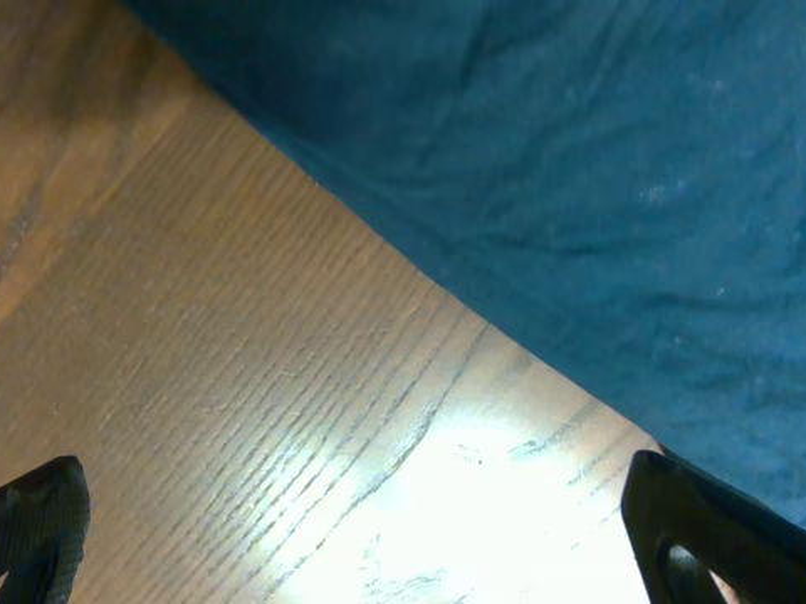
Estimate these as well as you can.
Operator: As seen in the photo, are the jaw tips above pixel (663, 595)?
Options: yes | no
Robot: yes
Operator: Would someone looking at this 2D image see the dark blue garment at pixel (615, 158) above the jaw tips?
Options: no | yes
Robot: yes
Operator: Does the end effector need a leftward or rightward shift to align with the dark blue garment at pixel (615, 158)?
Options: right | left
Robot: right
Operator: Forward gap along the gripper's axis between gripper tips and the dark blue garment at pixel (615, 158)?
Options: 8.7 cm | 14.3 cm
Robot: 14.3 cm
